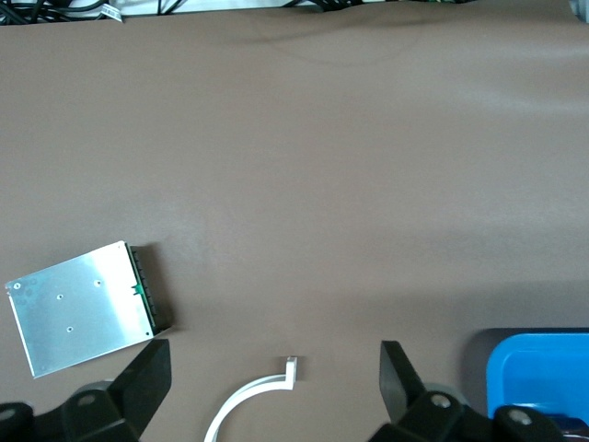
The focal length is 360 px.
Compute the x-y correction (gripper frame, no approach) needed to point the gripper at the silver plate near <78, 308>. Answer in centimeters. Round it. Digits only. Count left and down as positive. (+20, +4)
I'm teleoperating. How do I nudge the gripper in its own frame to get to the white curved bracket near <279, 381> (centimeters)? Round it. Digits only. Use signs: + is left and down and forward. (+1, +10, +17)
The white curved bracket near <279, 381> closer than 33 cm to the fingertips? Yes.
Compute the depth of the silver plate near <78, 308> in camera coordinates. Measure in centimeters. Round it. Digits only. 34
